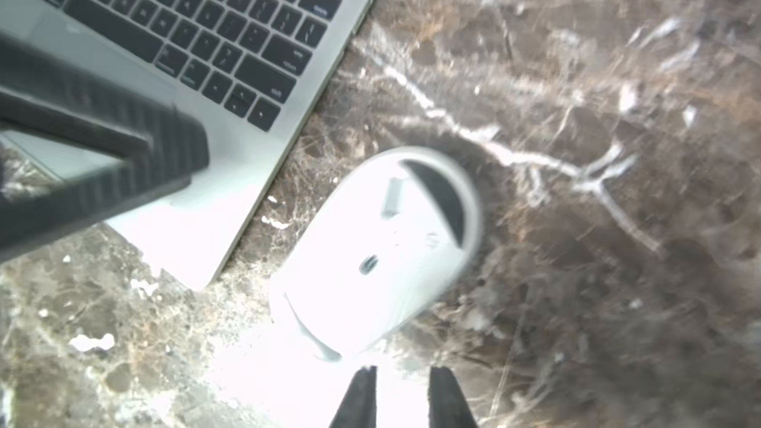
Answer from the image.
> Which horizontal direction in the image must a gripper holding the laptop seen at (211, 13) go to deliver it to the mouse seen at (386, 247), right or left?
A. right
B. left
A. right
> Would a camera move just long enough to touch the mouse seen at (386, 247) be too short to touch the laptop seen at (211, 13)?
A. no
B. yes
B. yes
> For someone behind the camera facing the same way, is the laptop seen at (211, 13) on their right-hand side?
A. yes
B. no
B. no
